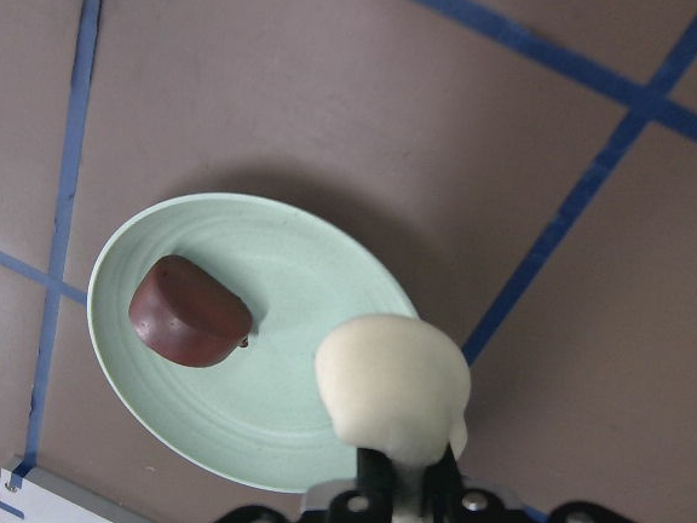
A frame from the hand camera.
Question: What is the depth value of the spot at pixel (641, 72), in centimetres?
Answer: 21.9

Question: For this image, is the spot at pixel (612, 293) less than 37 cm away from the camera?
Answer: yes

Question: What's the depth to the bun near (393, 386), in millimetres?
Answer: 149

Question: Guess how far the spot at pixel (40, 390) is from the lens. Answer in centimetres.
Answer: 40.3

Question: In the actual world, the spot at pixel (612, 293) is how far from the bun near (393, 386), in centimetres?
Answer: 16.6

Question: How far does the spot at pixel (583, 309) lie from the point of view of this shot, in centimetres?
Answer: 27.4

